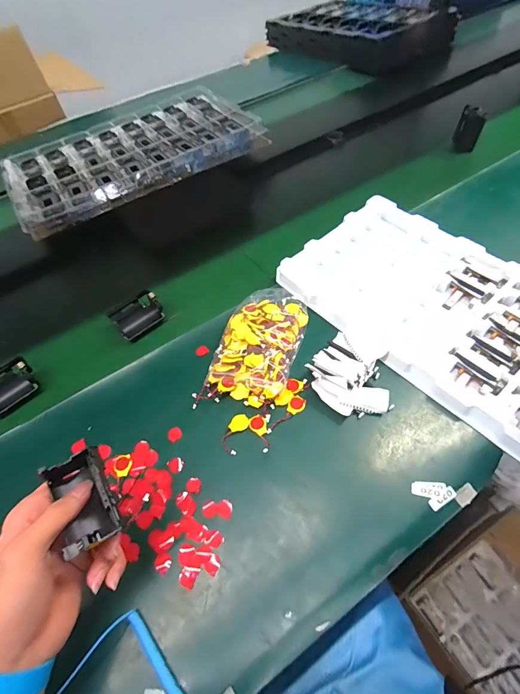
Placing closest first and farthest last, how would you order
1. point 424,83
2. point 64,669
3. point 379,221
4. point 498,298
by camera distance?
1. point 64,669
2. point 498,298
3. point 379,221
4. point 424,83

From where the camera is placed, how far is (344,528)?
0.354 meters

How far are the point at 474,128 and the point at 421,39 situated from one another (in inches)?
21.29

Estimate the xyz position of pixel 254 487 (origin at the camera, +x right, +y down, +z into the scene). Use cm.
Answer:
(-0.6, 15.1, 38.0)

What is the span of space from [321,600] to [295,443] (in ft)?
0.482

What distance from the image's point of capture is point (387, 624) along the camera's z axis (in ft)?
1.485

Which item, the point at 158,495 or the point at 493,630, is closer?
the point at 158,495

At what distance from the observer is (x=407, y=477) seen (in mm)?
375

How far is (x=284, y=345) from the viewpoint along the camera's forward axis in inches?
17.91

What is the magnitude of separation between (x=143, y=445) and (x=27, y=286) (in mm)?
430

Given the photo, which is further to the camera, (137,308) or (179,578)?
(137,308)

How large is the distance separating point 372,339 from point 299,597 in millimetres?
295

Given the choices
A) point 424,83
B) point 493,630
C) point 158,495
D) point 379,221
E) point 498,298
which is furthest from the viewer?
point 424,83

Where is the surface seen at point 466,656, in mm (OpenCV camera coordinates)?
(411, 615, 706)

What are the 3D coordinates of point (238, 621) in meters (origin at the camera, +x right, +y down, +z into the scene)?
(-0.019, 0.248, 0.319)

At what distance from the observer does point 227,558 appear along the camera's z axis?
347 mm

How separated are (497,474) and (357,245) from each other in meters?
0.531

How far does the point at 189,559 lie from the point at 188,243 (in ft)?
1.621

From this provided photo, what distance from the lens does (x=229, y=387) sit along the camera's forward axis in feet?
1.425

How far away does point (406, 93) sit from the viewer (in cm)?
108.2

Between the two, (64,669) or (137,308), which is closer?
(64,669)

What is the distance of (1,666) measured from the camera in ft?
0.774

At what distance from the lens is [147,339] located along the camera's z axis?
516mm
